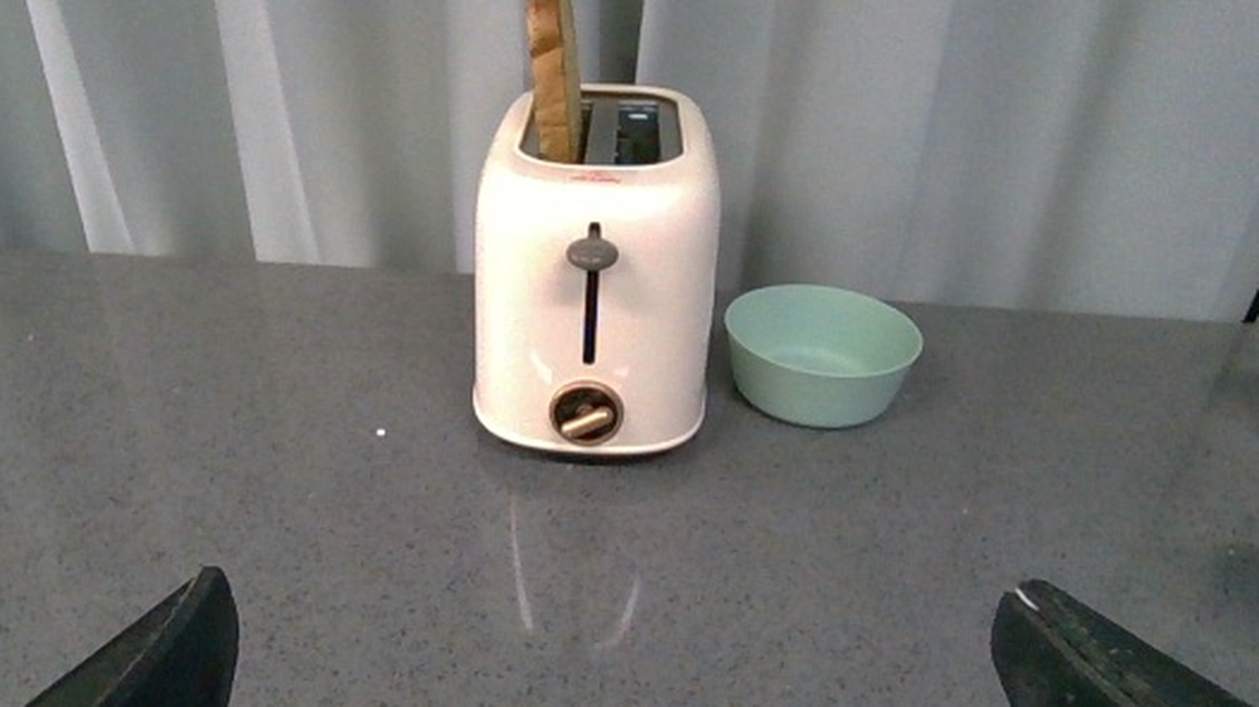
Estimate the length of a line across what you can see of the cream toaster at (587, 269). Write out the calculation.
Actual size ≈ 12.1 cm
Edge pixels: (475, 268), (712, 271)
Size in pixels = √((712 - 475)² + (271 - 268)²) = 237 px
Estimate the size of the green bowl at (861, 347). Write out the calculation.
Actual size ≈ 11.3 cm
Edge pixels: (732, 355), (916, 355)
Size in pixels = 916 - 732 = 184 px
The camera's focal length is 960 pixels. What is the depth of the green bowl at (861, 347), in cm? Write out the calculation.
Distance from the camera = focal length · actual size / size in pixels = 960 · 11.3 / 184 = 59.0 cm
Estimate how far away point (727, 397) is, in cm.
61.1
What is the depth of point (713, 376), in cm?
63.6
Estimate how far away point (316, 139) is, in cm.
71.8
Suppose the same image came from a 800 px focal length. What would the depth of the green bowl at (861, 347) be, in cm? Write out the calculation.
Distance from the camera = focal length · actual size / size in pixels = 800 · 11.3 / 184 = 49.1 cm
